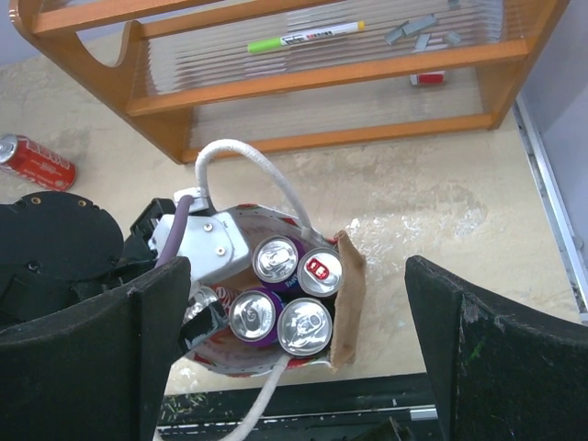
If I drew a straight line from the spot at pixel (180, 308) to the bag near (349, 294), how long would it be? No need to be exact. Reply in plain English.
The real-world distance between the spot at pixel (180, 308) and the bag near (349, 294) is approximately 259 mm.
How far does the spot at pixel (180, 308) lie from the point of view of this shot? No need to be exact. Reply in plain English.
Relative to the camera, the spot at pixel (180, 308) sits at a depth of 138 mm.
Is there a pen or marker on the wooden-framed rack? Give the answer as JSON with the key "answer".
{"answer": "yes"}
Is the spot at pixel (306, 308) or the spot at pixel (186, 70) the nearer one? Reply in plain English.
Between the spot at pixel (186, 70) and the spot at pixel (306, 308), the nearer to the camera turns out to be the spot at pixel (306, 308).
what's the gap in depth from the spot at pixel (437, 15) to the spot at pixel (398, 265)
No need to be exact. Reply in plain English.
Relative to the spot at pixel (437, 15), the spot at pixel (398, 265) is further back by 88 mm.
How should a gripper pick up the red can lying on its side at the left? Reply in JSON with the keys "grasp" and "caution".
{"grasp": "close the fingers across the can's round body, near its middle", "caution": "squeeze gently so it doesn't dent, and don't let it roll away"}
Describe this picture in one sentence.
Seen from above, a robot arm's camera looks down at an open bag or carton holding several drink cans, with a wooden-framed rack above it and a red can lying off to the left.
